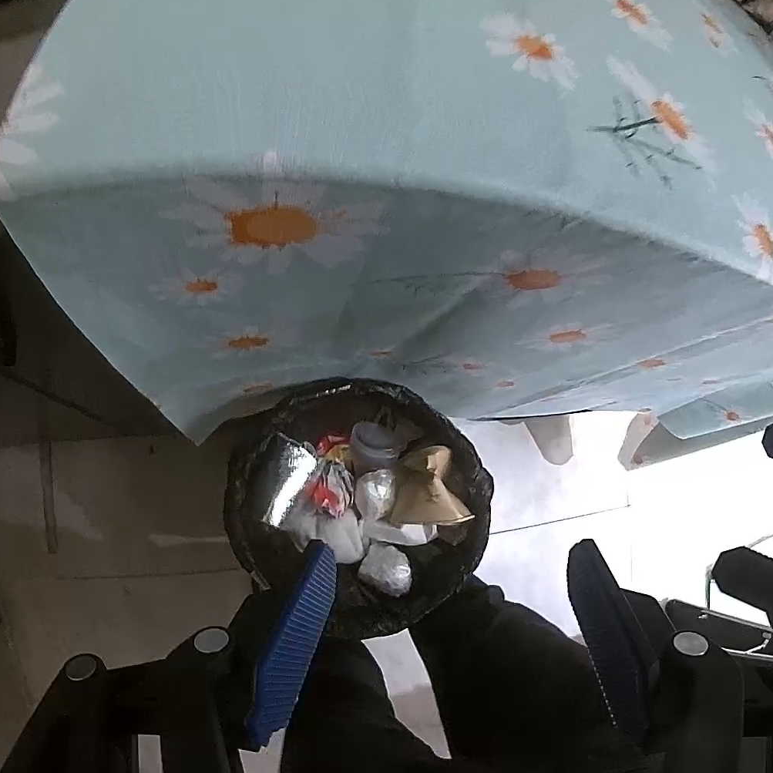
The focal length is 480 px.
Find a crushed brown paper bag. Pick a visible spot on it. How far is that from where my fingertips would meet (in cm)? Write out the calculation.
Where the fingertips would meet: at (453, 554), depth ≈ 13.1 cm
Crushed brown paper bag: at (424, 502), depth ≈ 46.4 cm
Ahead = object depth - fingertip depth = 46.4 - 13.1 = 33.3 cm
Right of the fingertips ≈ -3.0 cm
Down from the fingertips ≈ 3.5 cm
Straight-line distance = √(ahead² + right² + down²) = √(33.3² + (-3.0)² + 3.5²) = 33.6 cm
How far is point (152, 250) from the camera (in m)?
0.113
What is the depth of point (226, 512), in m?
0.373
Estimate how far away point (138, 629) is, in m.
0.723
